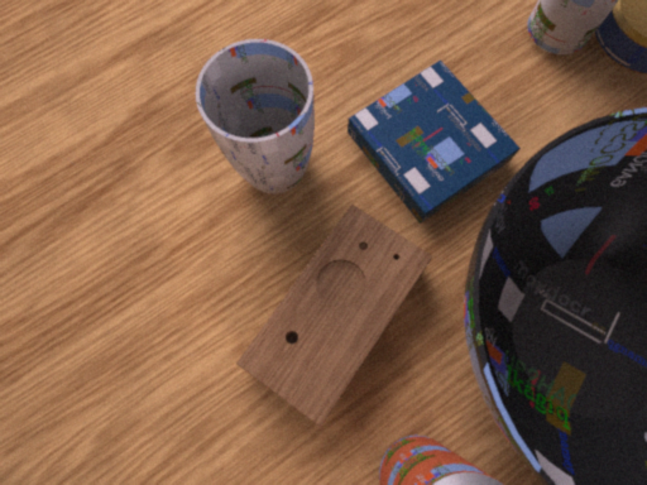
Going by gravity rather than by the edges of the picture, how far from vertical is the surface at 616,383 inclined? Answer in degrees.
~90°
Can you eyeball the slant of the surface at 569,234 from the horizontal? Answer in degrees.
~47°
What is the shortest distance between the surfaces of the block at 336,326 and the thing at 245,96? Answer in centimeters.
~4.4 cm
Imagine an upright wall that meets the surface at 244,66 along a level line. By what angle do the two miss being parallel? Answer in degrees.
~1°
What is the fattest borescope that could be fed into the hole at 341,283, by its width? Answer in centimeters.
~3.4 cm
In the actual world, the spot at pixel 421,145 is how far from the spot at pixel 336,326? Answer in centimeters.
~15.3 cm
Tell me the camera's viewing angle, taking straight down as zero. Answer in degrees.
~16°
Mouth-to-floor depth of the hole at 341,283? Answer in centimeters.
~0.4 cm
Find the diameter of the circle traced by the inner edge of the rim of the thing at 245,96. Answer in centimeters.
~6.6 cm
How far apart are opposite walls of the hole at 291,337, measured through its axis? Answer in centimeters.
~0.9 cm
